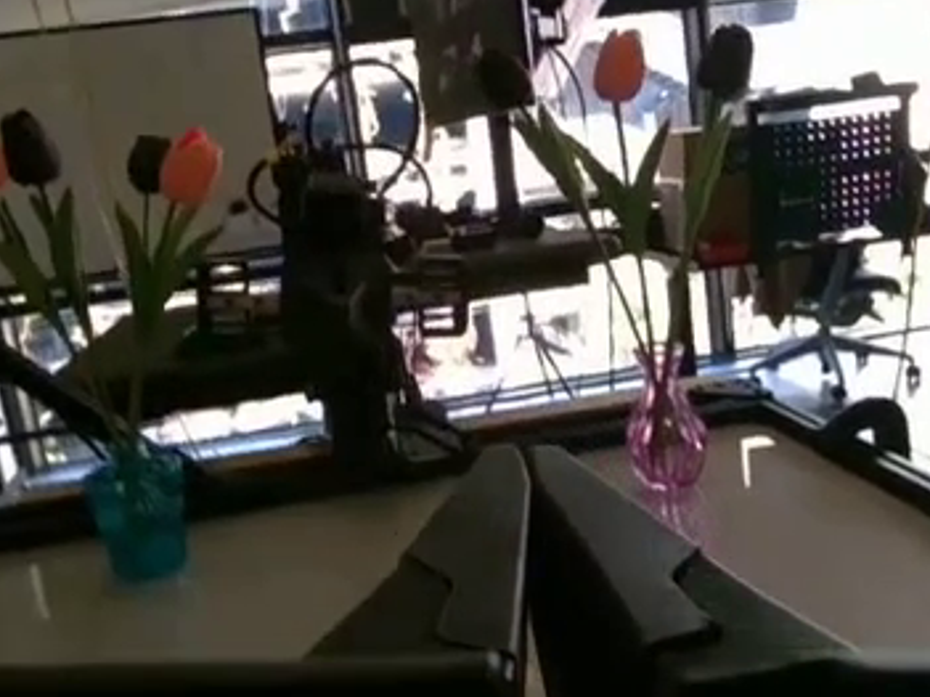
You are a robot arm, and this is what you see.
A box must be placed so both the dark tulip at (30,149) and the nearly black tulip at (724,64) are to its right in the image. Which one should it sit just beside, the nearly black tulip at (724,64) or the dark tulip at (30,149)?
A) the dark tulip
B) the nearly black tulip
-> A
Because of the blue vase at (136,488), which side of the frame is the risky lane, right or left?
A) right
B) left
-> B
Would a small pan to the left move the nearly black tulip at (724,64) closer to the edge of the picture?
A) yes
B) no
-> A
